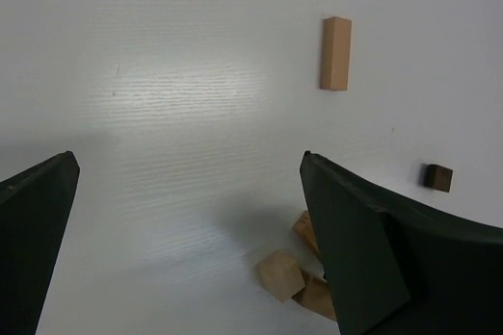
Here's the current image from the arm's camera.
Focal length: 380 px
the tan cube at pixel (280, 274) vs the dark block at pixel (438, 176) closer to fingers ... The tan cube.
